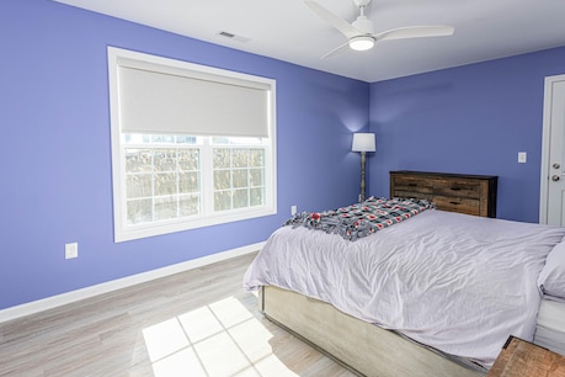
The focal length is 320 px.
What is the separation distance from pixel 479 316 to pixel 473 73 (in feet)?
11.9

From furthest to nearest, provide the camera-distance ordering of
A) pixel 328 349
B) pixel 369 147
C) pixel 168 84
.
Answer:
pixel 369 147
pixel 168 84
pixel 328 349

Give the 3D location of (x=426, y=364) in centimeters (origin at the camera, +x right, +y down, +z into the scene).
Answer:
(70, 83, 152)

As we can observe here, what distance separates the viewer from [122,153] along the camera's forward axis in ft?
10.2

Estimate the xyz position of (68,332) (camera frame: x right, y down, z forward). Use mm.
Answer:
(-1491, 998, 2548)

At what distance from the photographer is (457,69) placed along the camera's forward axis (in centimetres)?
395

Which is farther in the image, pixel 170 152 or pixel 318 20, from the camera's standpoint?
pixel 170 152

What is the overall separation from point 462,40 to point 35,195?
13.5 ft

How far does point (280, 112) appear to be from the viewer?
13.3ft

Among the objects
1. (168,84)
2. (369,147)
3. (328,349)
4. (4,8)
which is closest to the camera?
(328,349)

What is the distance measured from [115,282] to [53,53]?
201 centimetres

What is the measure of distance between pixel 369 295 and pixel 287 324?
81cm

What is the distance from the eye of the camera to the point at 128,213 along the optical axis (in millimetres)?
3221

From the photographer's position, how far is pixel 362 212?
8.42 ft

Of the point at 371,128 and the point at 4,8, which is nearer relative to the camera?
the point at 4,8

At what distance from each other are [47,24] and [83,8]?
0.30 metres

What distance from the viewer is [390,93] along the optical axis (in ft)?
15.8

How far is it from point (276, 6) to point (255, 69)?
1.34m

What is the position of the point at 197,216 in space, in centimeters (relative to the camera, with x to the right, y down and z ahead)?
(-89, 28, 361)

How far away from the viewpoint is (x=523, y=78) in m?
3.35

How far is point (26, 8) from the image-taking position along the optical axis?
2.55 m

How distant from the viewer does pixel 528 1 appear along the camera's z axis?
214cm

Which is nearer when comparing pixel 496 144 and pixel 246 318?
pixel 246 318
